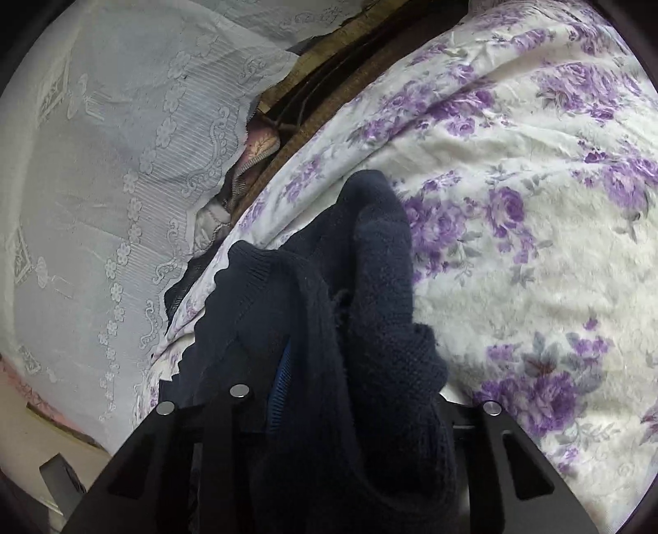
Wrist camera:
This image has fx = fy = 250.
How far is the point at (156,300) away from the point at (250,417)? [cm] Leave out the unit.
56.0

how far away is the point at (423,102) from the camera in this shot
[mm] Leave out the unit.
122

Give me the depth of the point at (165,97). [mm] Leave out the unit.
274

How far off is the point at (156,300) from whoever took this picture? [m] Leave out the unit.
0.483

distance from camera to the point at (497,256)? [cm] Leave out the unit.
8.5

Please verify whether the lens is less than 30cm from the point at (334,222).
Yes.

